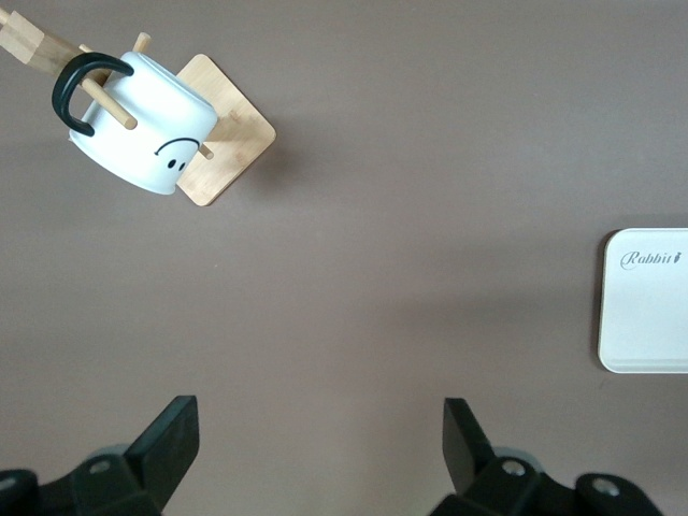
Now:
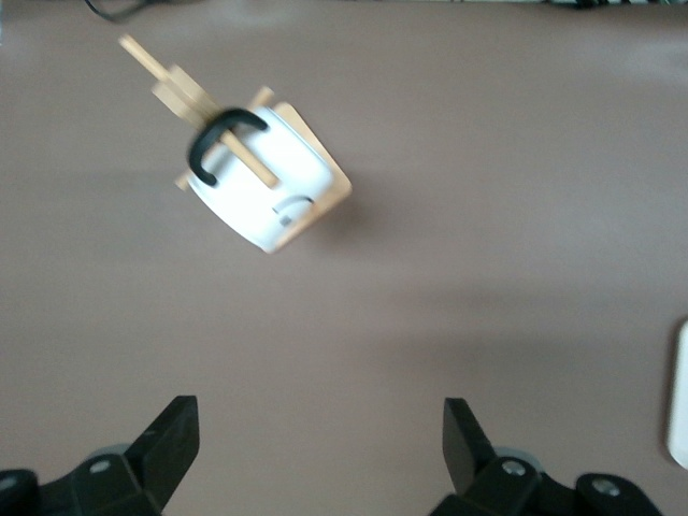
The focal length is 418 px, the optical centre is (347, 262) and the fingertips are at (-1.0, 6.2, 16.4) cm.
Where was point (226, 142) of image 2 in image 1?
[84, 87]
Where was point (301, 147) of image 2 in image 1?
[169, 88]
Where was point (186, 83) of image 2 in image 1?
[26, 28]
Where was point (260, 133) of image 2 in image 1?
[127, 78]
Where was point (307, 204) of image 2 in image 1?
[192, 144]
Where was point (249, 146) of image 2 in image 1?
[115, 91]
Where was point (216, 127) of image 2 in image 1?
[76, 74]
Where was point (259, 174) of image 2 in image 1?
[117, 116]
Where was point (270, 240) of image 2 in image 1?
[160, 184]
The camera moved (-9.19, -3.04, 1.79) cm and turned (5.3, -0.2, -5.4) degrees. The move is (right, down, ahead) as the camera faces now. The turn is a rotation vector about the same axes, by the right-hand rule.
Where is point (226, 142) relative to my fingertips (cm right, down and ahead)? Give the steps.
Match in image 1: (84, 87)
Lens distortion: small
Without the rotation = (84, 87) rotated by (-5.3, 0.2, 5.4) degrees = (111, 108)
Parallax in x = 111 − 226 = -115 px
Pixels from centre = 111 − 347 = -236 px
Depth = (focal length × move right − pixels from centre × move ahead) / parallax = (418 × (-9.19) − (-236) × 1.79) / (-115) = (-3841.42 − (-422.44)) / (-115) = -3418.98 / (-115) = 29.7 cm
Right of the camera = (x − centre x) × depth / focal length = (226 − 347) × 29.7 / 418 = -8.6 cm
Down from the camera = (y − centre y) × depth / focal length = (142 − 262) × 29.7 / 418 = -8.5 cm
Offset = (right, down, depth) − fingertips = (-8.6, -8.5, 29.7) − (-1.0, 6.2, 16.4) = (-7.6, -14.7, 13.3) cm
Between the fingers? no
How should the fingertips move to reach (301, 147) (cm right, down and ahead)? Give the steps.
Match in image 1: (169, 88)
Lens distortion: small
Without the rotation = (169, 88) rotated by (-5.3, 0.2, 5.4) degrees = (192, 117)
Parallax in x = 192 − 301 = -109 px
Pixels from centre = 192 − 347 = -155 px
Depth = (focal length × move right − pixels from centre × move ahead) / parallax = (418 × (-9.19) − (-155) × 1.79) / (-109) = (-3841.42 − (-277.45)) / (-109) = -3563.97 / (-109) = 32.7 cm
Right of the camera = (x − centre x) × depth / focal length = (301 − 347) × 32.7 / 418 = -3.6 cm
Down from the camera = (y − centre y) × depth / focal length = (147 − 262) × 32.7 / 418 = -9.0 cm
Offset = (right, down, depth) − fingertips = (-3.6, -9.0, 32.7) − (-1.0, 6.2, 16.4) = (-2.6, -15.2, 16.3) cm
Between the fingers? no
